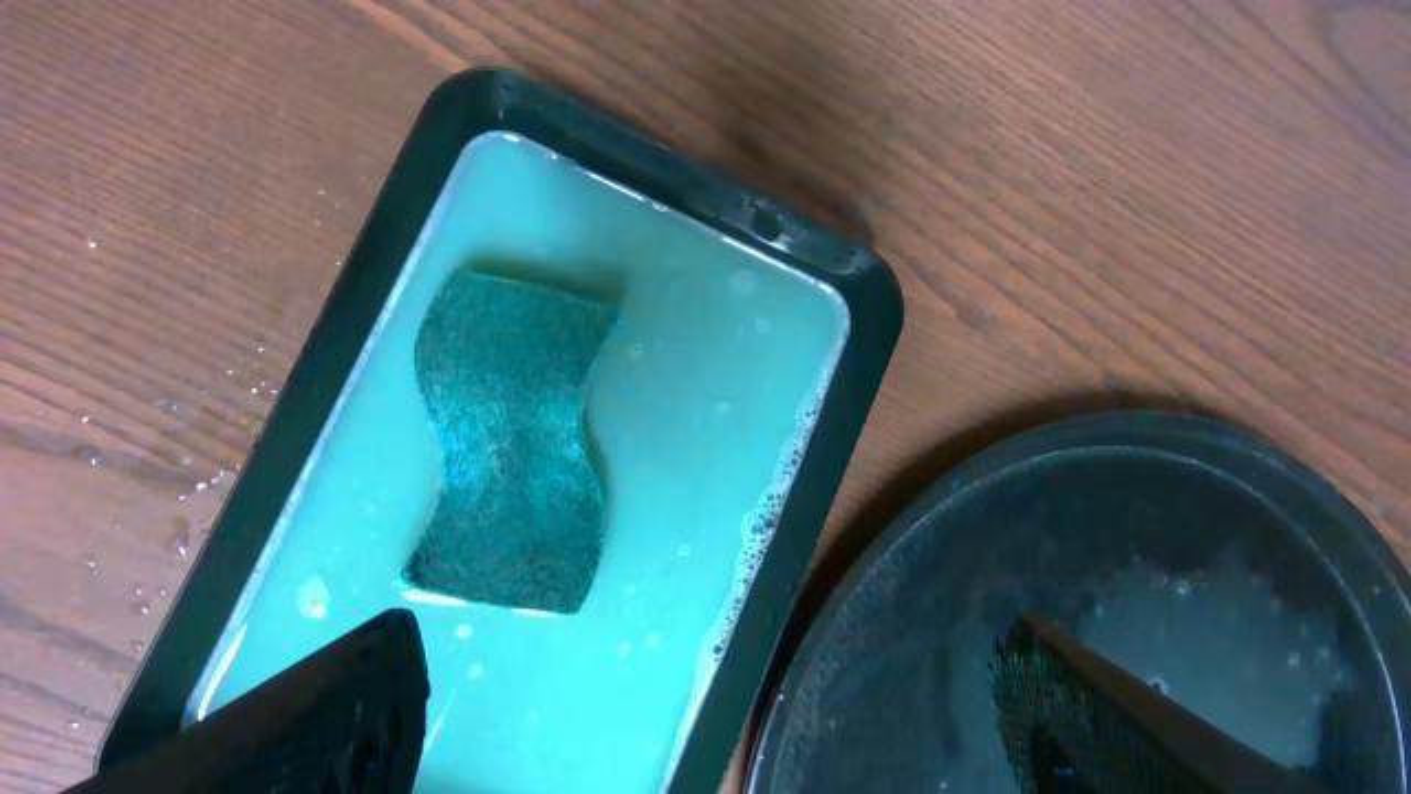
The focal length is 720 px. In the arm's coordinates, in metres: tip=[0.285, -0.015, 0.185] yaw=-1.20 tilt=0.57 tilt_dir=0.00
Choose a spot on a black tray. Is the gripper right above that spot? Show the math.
Black tray: at (488, 100)
Going straight down, the gripper lands at: (599, 523)
Gap right in the image ≈ -0.044 m
Gap up in the image ≈ 0.154 m
Image right, in the arm's axes = (cos(yaw), sin(yaw)) = (cos(-1.20), sin(-1.20)) = (0.362, -0.932)
Image up, in the arm's axes = (-sin(yaw), cos(yaw)) = (0.932, 0.362)
Move = gap right * image right + gap up * image up = -0.044 * (0.362, -0.932) + 0.154 * (0.932, 0.362) = (0.128, 0.097) m
New position = tip + move = (0.285, -0.015) + (0.128, 0.097) = (0.413, 0.082) m
Length of the move = sqrt(0.128^2 + 0.097^2) = 0.161 m
Lined up (within 0.02 m)? 0.161 >= 0.02, so no
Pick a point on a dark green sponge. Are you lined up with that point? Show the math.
Dark green sponge: at (512, 334)
Going straight down, the gripper lands at: (599, 523)
Gap right in the image ≈ -0.033 m
Gap up in the image ≈ 0.067 m
Image right, in the arm's axes = (cos(yaw), sin(yaw)) = (cos(-1.20), sin(-1.20)) = (0.362, -0.932)
Image up, in the arm's axes = (-sin(yaw), cos(yaw)) = (0.932, 0.362)
Move = gap right * image right + gap up * image up = -0.033 * (0.362, -0.932) + 0.067 * (0.932, 0.362) = (0.050, 0.055) m
New position = tip + move = (0.285, -0.015) + (0.050, 0.055) = (0.335, 0.040) m
Length of the move = sqrt(0.050^2 + 0.055^2) = 0.074 m
Lined up (within 0.02 m)? 0.074 >= 0.02, so no
